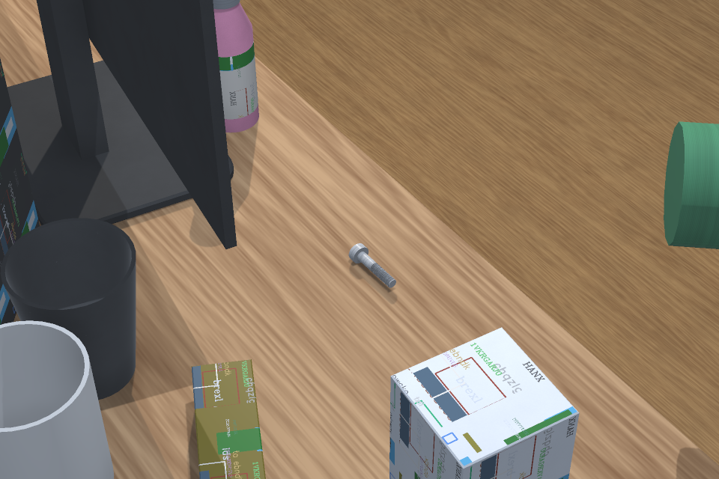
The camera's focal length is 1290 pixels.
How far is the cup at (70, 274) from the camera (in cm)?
89.7
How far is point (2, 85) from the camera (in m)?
0.940
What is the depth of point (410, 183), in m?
2.418
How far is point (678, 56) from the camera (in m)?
2.719
